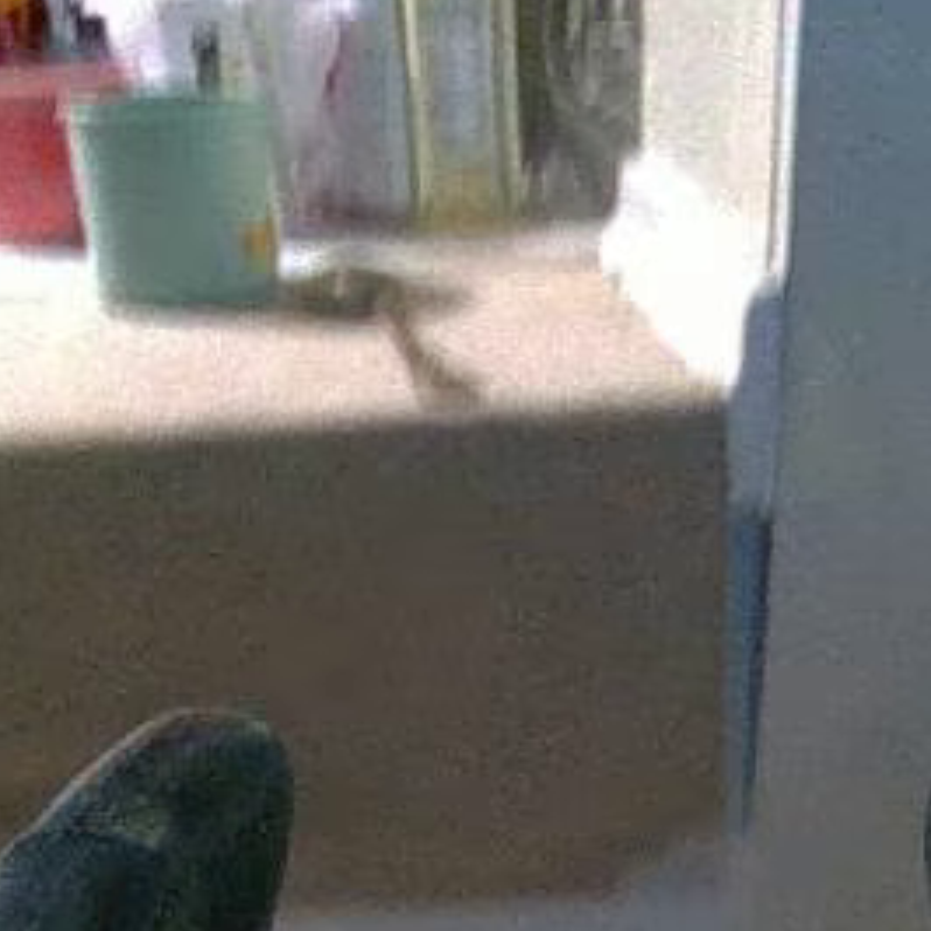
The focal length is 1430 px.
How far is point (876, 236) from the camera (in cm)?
37.9
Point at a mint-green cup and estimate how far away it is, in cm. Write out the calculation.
Pixel: (145, 243)
Endpoints: (82, 201), (271, 201)
Apparent span = 271 - 82 = 189 px
True span ≈ 6.9 cm
Distance = focal length * true span / apparent span = 1430 * 6.9 / 189 = 52.2 cm
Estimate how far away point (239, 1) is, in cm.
61.1
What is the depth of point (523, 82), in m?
0.719
